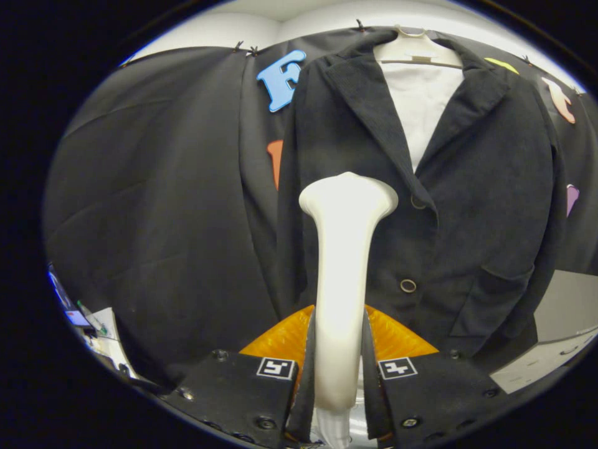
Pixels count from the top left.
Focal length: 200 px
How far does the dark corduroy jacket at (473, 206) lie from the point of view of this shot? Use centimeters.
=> 16.1 cm
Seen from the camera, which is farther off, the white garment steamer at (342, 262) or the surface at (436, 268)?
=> The surface at (436, 268)
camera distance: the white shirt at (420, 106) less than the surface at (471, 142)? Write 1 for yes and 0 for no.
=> 0
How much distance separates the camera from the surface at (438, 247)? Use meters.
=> 0.197 m
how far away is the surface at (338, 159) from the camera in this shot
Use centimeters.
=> 24.6 cm
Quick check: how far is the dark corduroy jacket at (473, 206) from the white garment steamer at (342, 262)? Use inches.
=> 6.9 in
